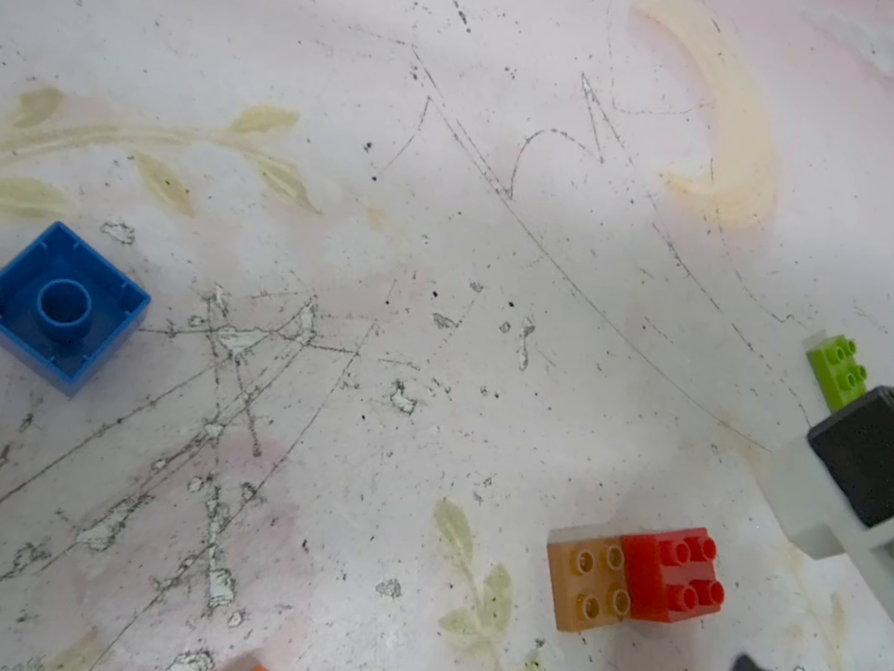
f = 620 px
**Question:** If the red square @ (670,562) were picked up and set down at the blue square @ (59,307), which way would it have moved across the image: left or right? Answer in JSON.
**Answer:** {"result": "left"}

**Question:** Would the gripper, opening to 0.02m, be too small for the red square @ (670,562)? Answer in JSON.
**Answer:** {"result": true}

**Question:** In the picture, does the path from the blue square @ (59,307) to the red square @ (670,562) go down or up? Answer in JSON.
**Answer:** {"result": "down"}

